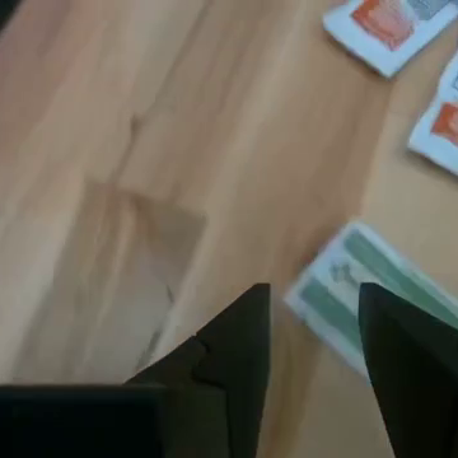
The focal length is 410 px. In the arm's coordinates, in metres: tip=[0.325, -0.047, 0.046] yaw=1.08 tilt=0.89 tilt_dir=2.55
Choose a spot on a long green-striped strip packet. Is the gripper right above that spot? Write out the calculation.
Long green-striped strip packet: pixel (389, 269)
Spot straight below the gripper: (311, 316)
Gap right in the picture ≈ 0.024 m
Gap up in the picture ≈ 0.014 m
Picture right, in the arm's axes = (cos(yaw), sin(yaw)) = (cos(1.08), sin(1.08)) = (0.471, 0.882)
Picture up, in the arm's axes = (-sin(yaw), cos(yaw)) = (-0.882, 0.471)
Move = gap right · picture right + gap up · picture up = 0.024 · (0.471, 0.882) + 0.014 · (-0.882, 0.471) = (-0.001, 0.028) m
Target = tip + move = (0.325, -0.047) + (-0.001, 0.028) = (0.324, -0.019) m
Distance to move = √((-0.001)² + 0.028²) = 0.028 m
Lined up (within 0.02 m)? 0.028 ≥ 0.02, so no
